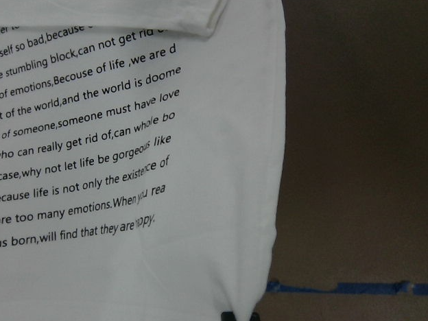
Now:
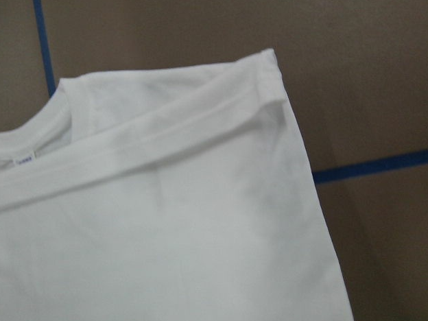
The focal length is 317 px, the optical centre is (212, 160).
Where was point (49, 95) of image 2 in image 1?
out of view
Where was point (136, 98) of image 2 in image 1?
out of view
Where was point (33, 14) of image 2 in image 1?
out of view
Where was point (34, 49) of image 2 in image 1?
out of view
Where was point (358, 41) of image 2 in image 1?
out of view
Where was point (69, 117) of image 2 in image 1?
out of view
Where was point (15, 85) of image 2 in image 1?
out of view
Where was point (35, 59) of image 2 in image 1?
out of view
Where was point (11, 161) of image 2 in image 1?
out of view
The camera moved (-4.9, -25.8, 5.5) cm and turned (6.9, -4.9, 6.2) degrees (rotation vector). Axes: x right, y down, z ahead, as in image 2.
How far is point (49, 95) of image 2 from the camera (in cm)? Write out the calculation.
In image 1: out of view, so can't triangulate
Depth by eye ≈ 32.7 cm
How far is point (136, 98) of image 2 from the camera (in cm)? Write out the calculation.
In image 1: out of view, so can't triangulate
Depth by eye ≈ 29.2 cm
